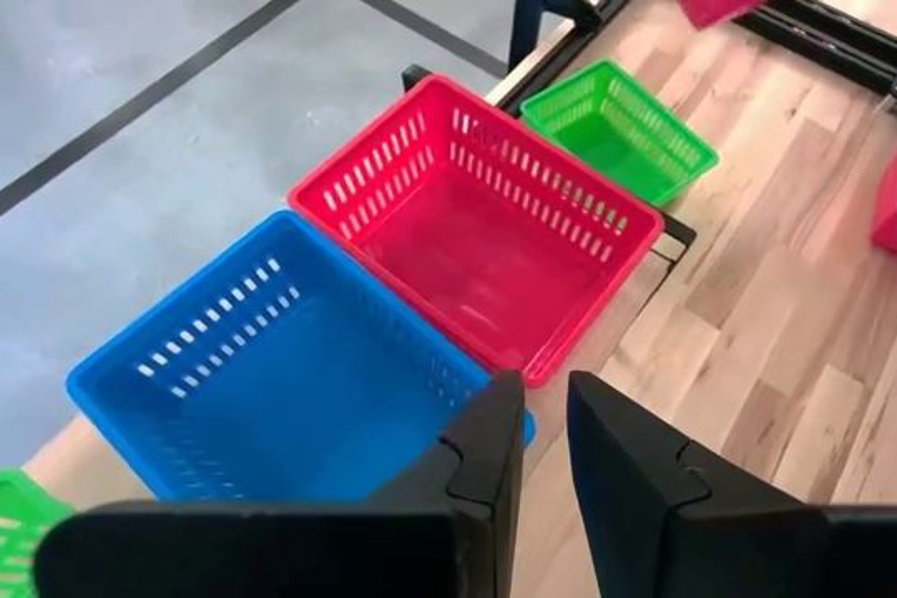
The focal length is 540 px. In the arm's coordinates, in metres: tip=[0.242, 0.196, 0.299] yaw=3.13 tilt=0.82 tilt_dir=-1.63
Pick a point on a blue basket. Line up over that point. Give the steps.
Blue basket: at (286, 382)
Where the gripper would land: (499, 525)
Gap right in the image ≈ -0.113 m
Gap up in the image ≈ 0.053 m
Image right, in the arm's axes = (cos(yaw), sin(yaw)) = (cos(3.13), sin(3.13)) = (-1.000, 0.012)
Image up, in the arm's axes = (-sin(yaw), cos(yaw)) = (-0.012, -1.000)
Move = gap right × image right + gap up × image up = -0.113 × (-1.000, 0.012) + 0.053 × (-0.012, -1.000) = (0.112, -0.054) m
Goal = tip + move = (0.242, 0.196) + (0.112, -0.054) = (0.354, 0.142) m
Distance to move = √(0.112² + (-0.054)²) = 0.124 m
Lined up before moving (within 0.02 m)? 0.124 ≥ 0.02, so no
